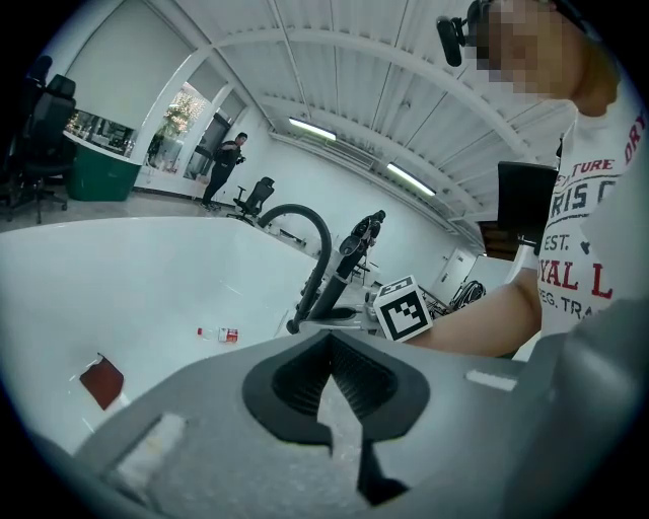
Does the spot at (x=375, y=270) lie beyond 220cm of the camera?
Yes
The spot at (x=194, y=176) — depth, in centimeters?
Approximately 245.6cm.
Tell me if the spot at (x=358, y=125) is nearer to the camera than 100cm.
No
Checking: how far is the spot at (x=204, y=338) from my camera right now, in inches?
Around 21.3in.
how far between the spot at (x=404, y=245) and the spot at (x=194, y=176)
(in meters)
Around 5.503m, point to point.
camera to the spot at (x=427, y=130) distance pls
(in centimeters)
Looks like 166.9cm.
